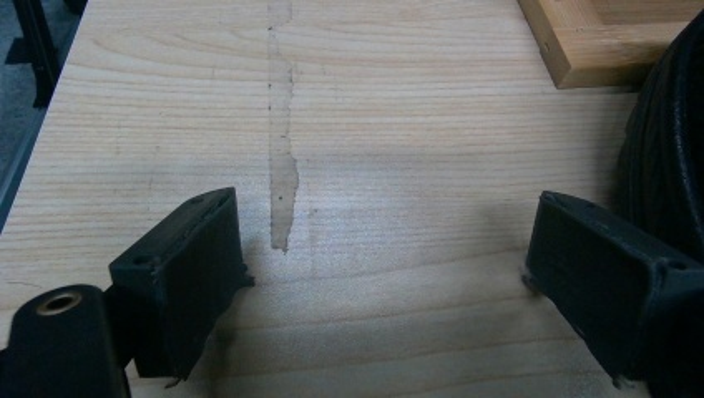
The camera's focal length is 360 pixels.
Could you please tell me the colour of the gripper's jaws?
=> Black
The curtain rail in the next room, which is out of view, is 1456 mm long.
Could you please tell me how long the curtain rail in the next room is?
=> The curtain rail in the next room is 1456 mm long.
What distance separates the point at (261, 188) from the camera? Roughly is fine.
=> About 4 in
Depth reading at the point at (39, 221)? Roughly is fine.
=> About 4 in
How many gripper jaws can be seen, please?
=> There are two gripper jaws in view.
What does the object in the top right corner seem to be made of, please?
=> Wood, possibly bamboo
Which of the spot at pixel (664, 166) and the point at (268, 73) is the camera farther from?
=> The point at (268, 73)
